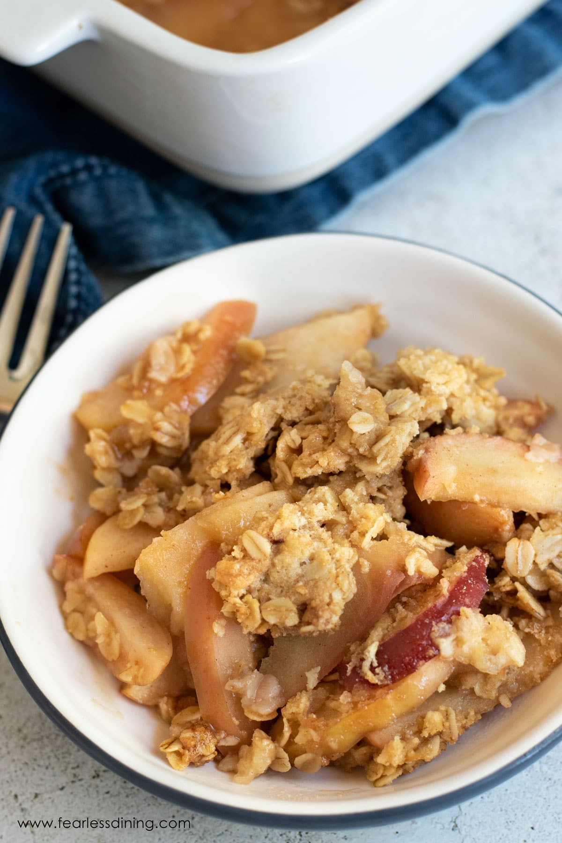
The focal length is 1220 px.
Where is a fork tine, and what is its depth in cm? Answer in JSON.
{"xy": [45, 308], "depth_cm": 37.9}
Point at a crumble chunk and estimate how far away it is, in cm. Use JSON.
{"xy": [290, 569], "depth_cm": 28.0}
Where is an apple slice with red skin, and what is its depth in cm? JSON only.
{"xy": [216, 650], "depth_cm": 28.0}
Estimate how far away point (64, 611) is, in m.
0.31
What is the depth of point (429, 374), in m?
0.31
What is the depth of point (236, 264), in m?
0.35
